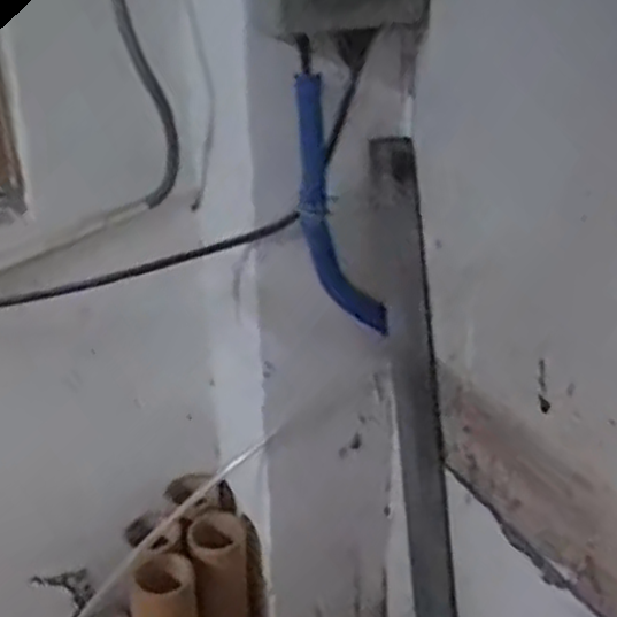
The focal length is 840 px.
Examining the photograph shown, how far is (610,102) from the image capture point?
2.300 ft

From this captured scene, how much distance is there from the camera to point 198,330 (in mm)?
1346

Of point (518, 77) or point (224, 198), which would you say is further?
point (224, 198)

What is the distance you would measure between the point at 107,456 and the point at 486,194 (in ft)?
2.559

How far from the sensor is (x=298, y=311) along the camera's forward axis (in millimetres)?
1169

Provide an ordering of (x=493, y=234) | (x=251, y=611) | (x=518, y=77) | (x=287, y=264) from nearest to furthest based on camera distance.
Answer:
(x=518, y=77) < (x=493, y=234) < (x=287, y=264) < (x=251, y=611)

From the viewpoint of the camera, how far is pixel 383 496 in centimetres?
133.8

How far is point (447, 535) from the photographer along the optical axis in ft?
3.882

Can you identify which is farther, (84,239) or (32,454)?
(32,454)

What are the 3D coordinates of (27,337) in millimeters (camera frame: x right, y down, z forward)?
(-448, 45, 1333)

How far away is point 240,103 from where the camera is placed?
1087 millimetres

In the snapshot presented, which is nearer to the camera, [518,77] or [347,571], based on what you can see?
[518,77]

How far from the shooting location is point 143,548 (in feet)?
4.219

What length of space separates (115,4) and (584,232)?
65.5 centimetres

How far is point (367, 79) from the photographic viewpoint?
111.1 cm

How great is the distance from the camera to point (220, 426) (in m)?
1.404

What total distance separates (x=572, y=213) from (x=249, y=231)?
42.9cm

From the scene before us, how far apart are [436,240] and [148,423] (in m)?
0.596

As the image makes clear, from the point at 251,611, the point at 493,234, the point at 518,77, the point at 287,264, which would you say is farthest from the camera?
the point at 251,611

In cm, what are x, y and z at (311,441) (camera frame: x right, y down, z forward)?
(0.5, 19.7, 126.5)

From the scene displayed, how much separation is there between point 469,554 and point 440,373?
0.806 ft

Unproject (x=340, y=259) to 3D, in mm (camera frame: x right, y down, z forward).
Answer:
(43, -67, 1131)

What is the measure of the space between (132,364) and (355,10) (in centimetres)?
67.5
